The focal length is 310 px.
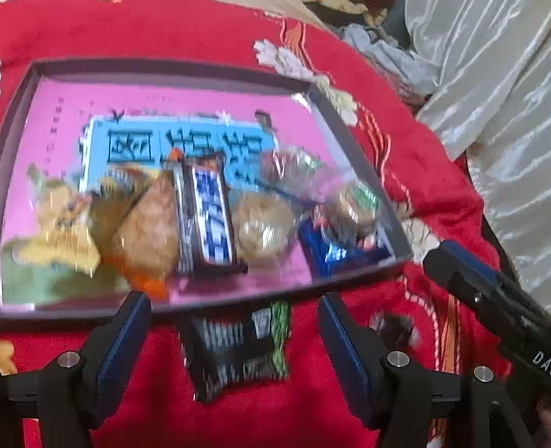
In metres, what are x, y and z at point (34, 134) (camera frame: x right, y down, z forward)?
(-0.184, -0.070, 0.179)

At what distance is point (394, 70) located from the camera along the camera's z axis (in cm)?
124.0

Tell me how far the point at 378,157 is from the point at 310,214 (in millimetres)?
144

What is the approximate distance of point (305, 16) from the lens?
660mm

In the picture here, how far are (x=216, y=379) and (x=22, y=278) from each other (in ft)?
0.360

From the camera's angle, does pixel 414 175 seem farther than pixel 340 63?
No

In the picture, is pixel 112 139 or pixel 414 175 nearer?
pixel 112 139

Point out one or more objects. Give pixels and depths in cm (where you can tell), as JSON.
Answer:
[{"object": "dark chocolate bar", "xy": [211, 219], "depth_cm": 16.3}, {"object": "white curtain", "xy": [520, 23]}, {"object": "black-and-green snack packet", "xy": [238, 350], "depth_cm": 14.9}]

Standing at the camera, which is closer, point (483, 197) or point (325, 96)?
point (325, 96)

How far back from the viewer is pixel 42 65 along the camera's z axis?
0.627 ft

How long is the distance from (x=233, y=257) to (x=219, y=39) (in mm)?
352

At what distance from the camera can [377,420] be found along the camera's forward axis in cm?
6.6

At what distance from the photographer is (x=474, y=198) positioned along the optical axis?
1.239 ft

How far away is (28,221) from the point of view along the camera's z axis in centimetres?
15.0

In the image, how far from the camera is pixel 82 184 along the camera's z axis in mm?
183

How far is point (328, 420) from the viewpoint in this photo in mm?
174

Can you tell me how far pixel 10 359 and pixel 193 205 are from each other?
0.133 m

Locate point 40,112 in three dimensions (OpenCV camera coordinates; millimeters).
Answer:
(-190, -93, 189)
